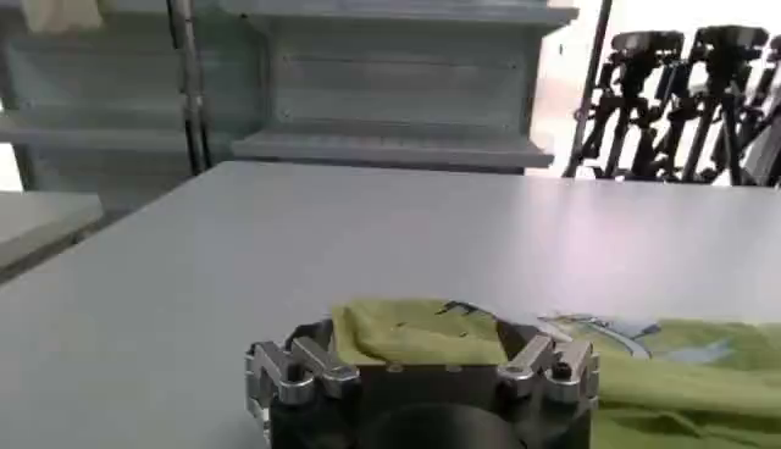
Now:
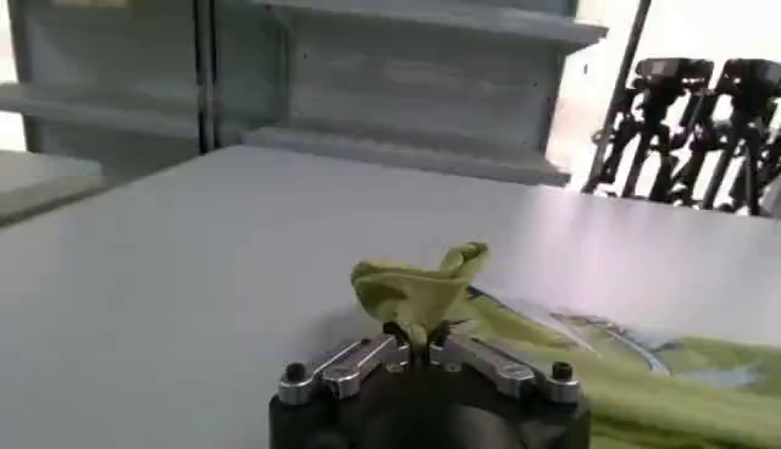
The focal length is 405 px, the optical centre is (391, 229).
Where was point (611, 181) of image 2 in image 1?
[596, 156]
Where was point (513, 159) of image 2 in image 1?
[498, 144]
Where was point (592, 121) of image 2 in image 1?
[572, 98]
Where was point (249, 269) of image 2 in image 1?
[254, 287]
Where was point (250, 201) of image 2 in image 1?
[248, 220]
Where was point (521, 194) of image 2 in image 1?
[508, 187]
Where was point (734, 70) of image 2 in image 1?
[706, 37]
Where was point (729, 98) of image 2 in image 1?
[703, 65]
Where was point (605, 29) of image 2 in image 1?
[577, 10]
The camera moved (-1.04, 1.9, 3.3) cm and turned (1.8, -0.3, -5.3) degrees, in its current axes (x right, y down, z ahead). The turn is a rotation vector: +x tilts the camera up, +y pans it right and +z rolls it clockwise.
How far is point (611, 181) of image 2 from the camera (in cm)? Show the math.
Match in image 1: (596, 156)
Lens distortion: small
Corrected for the turn = (596, 156) rotated by (-1.8, 0.3, 5.3) degrees = (603, 188)
Disparity in x = 603 - 611 = -8 px, too small to triangulate
Depth by eye ~ 128.3 cm
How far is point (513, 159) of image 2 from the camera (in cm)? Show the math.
Match in image 1: (498, 144)
Lens distortion: small
Corrected for the turn = (498, 144) rotated by (-1.8, 0.3, 5.3) degrees = (506, 167)
Disparity in y = 167 - 159 = 8 px, too small to triangulate
Depth by eye ~ 117.4 cm
